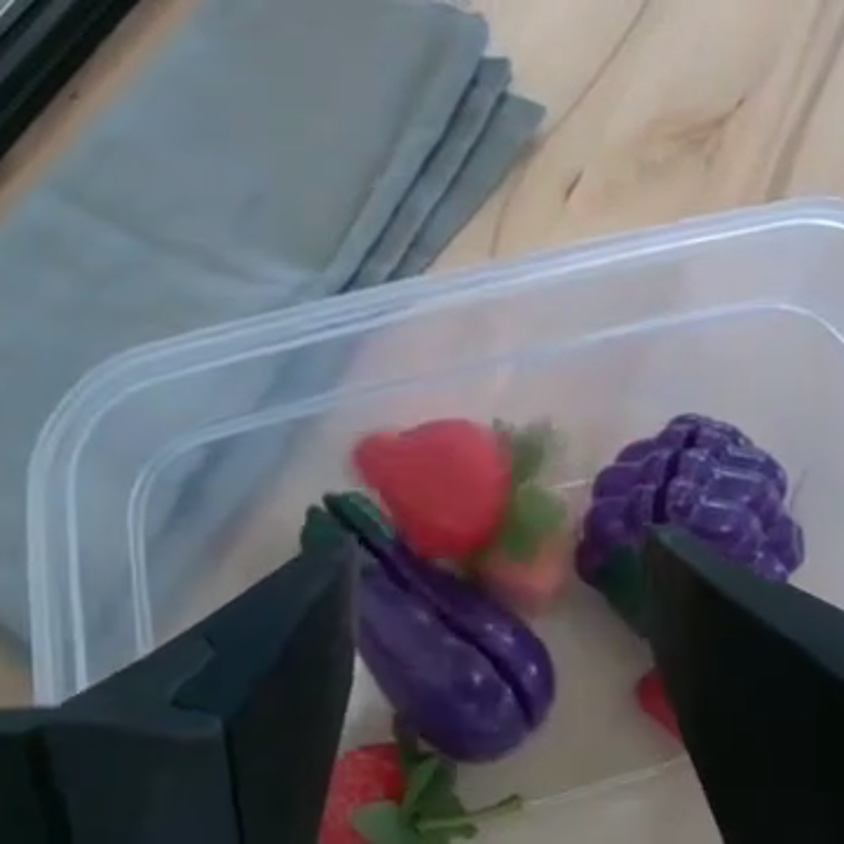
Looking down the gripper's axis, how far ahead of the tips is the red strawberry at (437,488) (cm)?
6.8
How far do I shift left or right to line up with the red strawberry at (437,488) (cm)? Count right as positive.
-0.7
